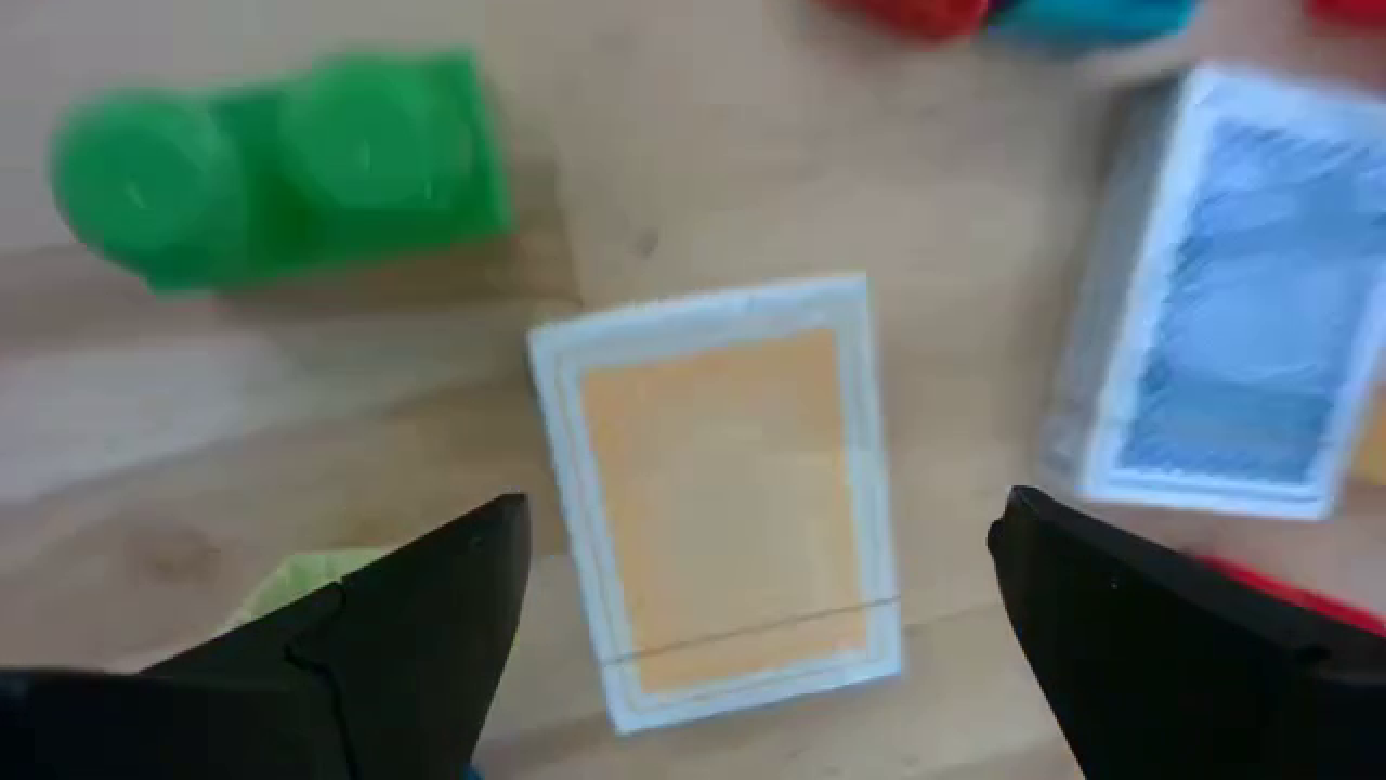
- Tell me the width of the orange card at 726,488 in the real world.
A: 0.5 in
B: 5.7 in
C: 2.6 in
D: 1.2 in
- C
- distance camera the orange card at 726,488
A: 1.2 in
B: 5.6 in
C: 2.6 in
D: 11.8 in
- B
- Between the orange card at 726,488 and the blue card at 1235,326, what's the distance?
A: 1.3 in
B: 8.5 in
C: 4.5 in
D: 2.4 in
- C
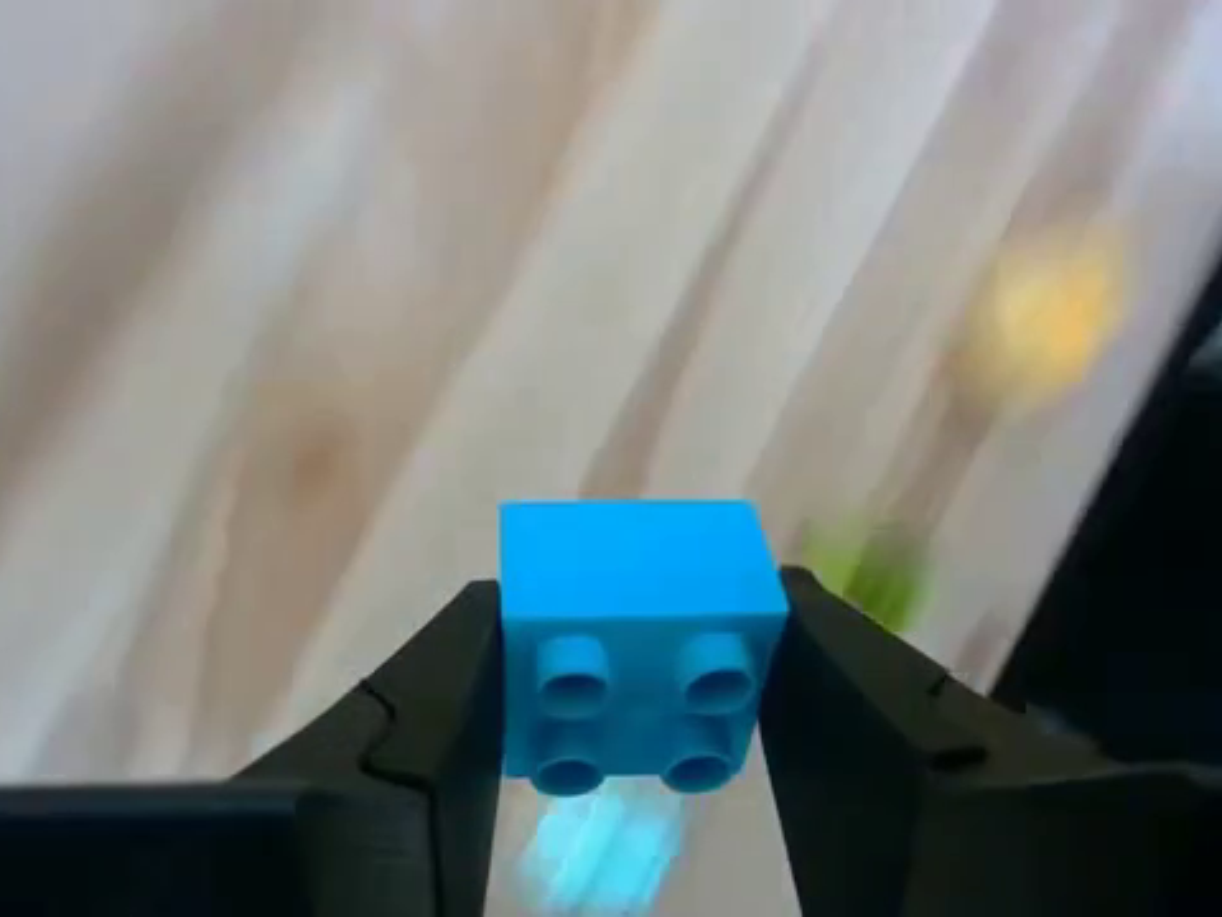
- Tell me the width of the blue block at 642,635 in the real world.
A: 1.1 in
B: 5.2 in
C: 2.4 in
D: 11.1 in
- A
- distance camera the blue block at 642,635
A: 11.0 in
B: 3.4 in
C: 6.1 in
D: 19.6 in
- B
